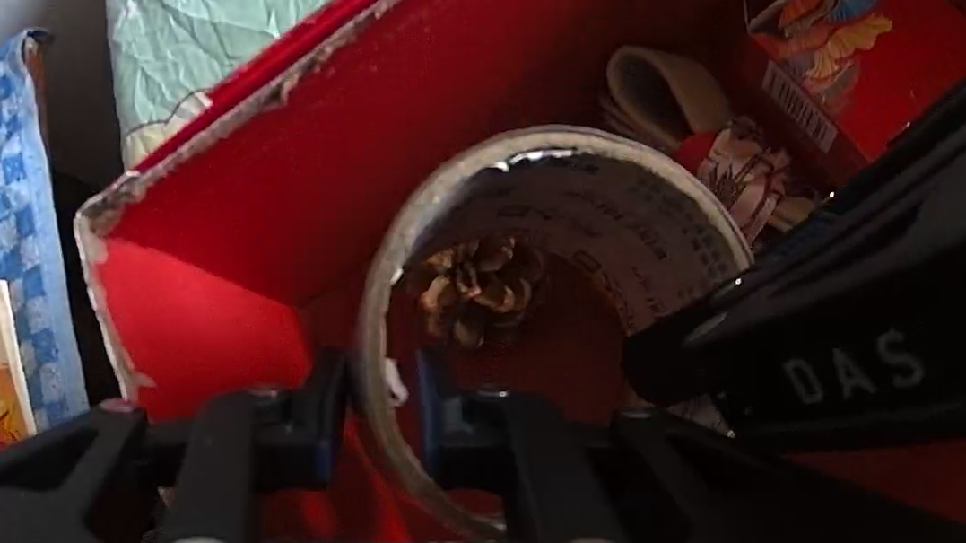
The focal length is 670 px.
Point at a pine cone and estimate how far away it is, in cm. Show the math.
Location: (479, 288)
Edges: (424, 314), (544, 271)
Span in pixels = √((544 − 424)² + (314 − 271)²) = 127 px
Real span ≈ 4.3 cm
Depth = focal length × real span / span in pixels = 670 × 4.3 / 127 = 22.7 cm
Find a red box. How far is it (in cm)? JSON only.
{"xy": [225, 259], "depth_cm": 21.9}
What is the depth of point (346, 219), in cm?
23.6
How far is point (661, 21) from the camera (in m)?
0.223
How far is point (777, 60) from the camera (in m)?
0.198
